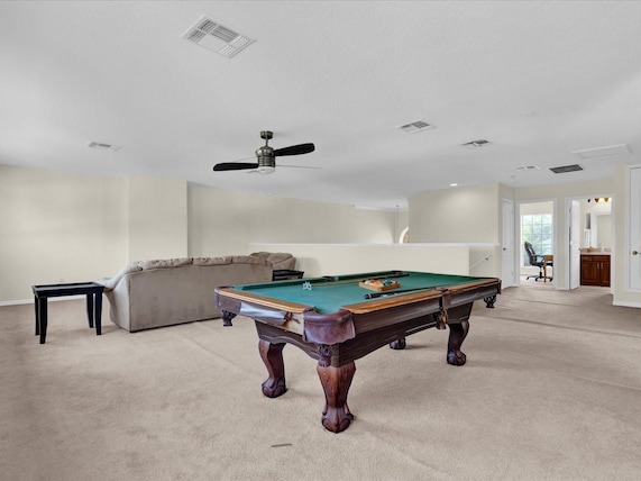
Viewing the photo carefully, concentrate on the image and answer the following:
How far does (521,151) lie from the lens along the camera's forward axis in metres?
4.93

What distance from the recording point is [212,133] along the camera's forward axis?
431cm

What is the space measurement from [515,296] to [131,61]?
6798 mm

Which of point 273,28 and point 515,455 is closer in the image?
point 515,455

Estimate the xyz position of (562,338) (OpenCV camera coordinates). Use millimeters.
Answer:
(2559, 1036, 3709)

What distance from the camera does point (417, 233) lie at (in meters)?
9.14

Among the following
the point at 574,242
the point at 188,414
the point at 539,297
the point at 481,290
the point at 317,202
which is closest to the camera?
the point at 188,414

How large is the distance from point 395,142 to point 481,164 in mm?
2029

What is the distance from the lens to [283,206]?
972cm

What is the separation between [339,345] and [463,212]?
7.04m

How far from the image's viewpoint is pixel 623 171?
568 centimetres

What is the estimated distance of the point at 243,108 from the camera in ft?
11.6

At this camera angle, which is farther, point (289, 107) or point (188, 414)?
point (289, 107)

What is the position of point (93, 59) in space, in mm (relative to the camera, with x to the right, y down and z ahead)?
(-1622, -1299, 2623)

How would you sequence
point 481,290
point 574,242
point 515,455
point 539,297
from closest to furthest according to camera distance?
point 515,455, point 481,290, point 539,297, point 574,242

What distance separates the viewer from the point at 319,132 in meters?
4.24

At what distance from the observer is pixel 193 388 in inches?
101

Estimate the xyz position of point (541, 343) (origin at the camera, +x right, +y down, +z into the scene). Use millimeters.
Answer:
(2225, 1032, 3541)

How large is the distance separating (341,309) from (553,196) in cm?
778

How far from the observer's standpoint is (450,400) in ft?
7.53

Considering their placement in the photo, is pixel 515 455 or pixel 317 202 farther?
pixel 317 202

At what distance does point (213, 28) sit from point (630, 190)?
6.57m

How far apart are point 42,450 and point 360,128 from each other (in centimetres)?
375
